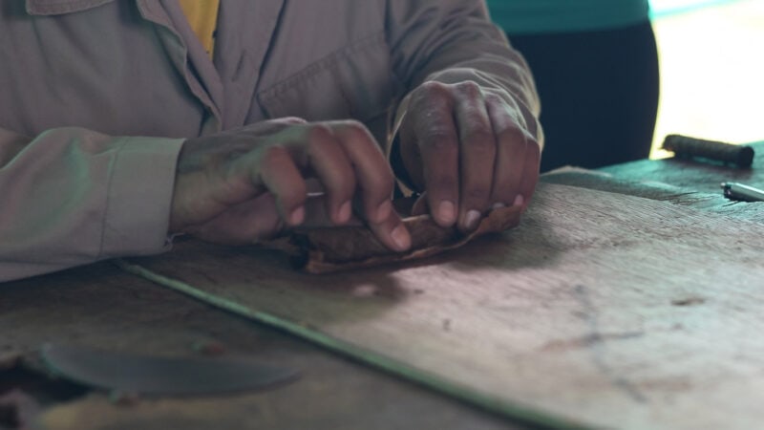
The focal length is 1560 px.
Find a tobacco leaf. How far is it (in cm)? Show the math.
Location: (374, 252)
Opposite edges: (292, 252), (518, 224)
Span in pixels = √((518 − 292)² + (252 − 224)²) = 228 px
Real span ≈ 15.3 cm
Depth = focal length × real span / span in pixels = 1560 × 15.3 / 228 = 104.7 cm
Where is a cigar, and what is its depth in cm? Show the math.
Location: (709, 150)
Opposite edges: (663, 141), (753, 157)
Span in pixels = √((753 − 663)² + (157 − 141)²) = 91 px
Real span ≈ 8.3 cm
Depth = focal length × real span / span in pixels = 1560 × 8.3 / 91 = 142.3 cm
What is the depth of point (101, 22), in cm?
123.7
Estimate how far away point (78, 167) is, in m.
1.070
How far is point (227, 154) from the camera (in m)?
1.063
